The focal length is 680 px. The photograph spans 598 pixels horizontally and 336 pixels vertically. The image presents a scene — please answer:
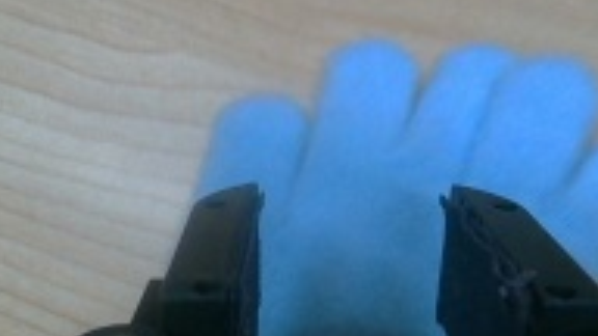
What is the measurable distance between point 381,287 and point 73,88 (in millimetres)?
96

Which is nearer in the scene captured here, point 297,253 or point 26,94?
point 297,253

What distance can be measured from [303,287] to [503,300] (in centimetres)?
3.5

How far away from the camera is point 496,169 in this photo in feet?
0.377

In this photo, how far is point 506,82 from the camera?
5.11 inches

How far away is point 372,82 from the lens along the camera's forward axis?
14.0 cm

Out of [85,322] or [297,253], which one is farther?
[85,322]

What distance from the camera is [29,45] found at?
168 millimetres

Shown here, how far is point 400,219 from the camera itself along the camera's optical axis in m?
0.110

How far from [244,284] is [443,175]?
0.168 ft

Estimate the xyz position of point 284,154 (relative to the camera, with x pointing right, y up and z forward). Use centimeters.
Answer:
(-0.3, 0.2, 12.9)

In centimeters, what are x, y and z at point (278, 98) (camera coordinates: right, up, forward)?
(-0.4, 1.5, 15.0)

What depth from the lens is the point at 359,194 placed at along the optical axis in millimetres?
115

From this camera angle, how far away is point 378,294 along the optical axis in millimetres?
100

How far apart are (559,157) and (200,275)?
0.067 meters

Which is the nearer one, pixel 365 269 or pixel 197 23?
pixel 365 269

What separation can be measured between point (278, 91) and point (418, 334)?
7.6 cm

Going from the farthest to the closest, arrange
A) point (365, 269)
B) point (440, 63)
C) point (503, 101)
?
point (440, 63), point (503, 101), point (365, 269)

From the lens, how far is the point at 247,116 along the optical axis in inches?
5.54

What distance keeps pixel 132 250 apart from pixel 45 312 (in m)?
0.021

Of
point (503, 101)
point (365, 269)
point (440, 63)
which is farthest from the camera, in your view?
point (440, 63)

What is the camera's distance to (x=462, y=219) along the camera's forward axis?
0.089 m

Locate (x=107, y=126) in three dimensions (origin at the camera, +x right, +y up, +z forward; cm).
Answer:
(-4.4, 0.9, 15.4)
